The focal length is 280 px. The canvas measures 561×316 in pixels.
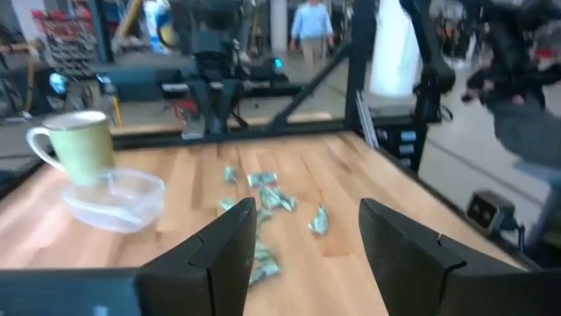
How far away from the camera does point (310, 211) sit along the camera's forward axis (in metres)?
0.393

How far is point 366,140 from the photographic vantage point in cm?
58.3

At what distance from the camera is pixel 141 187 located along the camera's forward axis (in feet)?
1.413

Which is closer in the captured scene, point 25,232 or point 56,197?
point 25,232

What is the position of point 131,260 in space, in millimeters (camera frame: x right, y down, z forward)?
(-172, 112, 318)

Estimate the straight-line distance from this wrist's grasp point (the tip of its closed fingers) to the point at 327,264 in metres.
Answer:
0.230

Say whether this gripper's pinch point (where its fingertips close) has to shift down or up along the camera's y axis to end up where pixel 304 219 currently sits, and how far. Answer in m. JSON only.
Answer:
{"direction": "down", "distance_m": 0.059}

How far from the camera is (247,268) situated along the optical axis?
0.291 ft

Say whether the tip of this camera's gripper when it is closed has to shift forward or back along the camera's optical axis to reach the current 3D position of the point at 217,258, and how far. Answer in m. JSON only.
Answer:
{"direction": "back", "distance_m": 0.047}

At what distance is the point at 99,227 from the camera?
1.189 feet

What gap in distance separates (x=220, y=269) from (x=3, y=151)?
9.683ft

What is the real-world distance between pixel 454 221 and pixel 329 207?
165mm

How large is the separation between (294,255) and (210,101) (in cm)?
29.3

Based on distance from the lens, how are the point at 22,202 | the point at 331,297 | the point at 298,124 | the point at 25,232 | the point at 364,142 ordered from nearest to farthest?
the point at 331,297, the point at 25,232, the point at 22,202, the point at 364,142, the point at 298,124

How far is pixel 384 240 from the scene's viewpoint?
85 millimetres

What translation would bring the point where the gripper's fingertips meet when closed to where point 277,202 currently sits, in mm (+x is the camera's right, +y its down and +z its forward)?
(-18, 40, 299)

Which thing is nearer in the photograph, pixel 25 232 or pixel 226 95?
pixel 25 232

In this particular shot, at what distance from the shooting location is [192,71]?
1.485 ft

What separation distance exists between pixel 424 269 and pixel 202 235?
0.180 feet

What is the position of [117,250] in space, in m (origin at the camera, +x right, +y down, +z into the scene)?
(-0.194, 0.105, 0.331)

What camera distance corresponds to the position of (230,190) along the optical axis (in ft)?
1.431

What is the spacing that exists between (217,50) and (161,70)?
0.117 metres

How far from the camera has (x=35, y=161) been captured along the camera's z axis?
19.60 inches

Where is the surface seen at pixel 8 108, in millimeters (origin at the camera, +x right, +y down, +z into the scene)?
(-2436, -464, 2492)

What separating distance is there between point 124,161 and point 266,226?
31.5cm

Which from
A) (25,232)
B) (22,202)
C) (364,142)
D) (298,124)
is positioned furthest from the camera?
(298,124)

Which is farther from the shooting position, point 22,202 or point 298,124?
point 298,124
